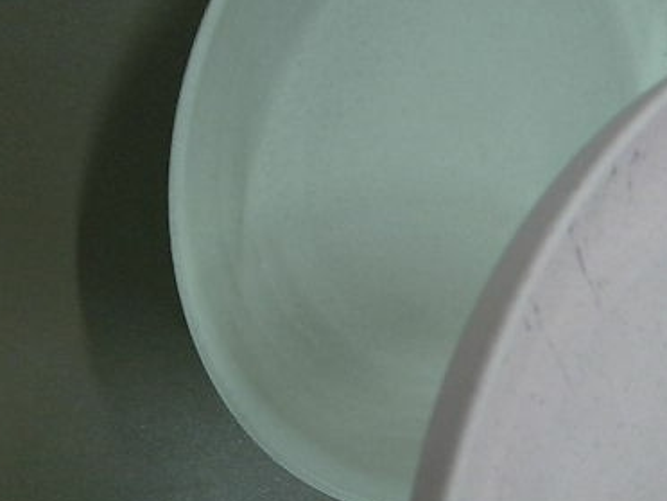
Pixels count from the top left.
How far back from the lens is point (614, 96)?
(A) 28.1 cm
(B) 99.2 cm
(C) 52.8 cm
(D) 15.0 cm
(A)
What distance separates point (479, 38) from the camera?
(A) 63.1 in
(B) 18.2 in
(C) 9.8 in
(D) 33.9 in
(C)
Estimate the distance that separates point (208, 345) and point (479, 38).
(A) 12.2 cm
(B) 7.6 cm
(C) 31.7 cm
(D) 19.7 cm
(A)
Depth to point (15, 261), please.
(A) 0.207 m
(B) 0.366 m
(A)
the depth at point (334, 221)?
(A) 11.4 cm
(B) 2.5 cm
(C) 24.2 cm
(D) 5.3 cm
(C)
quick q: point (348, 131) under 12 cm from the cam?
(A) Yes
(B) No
(B)
